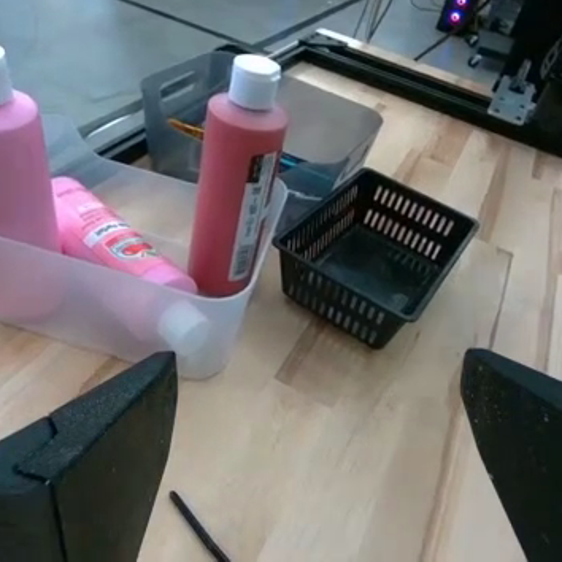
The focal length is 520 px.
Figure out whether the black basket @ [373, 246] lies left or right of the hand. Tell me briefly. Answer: The black basket @ [373, 246]? right.
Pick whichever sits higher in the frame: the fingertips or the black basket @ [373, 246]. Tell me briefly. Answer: In the frame, the black basket @ [373, 246] appears higher than the fingertips.
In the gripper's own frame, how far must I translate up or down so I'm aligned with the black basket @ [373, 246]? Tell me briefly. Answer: It's 2.8 inches down.
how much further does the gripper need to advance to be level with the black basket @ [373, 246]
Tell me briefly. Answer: 13.3 inches ahead.
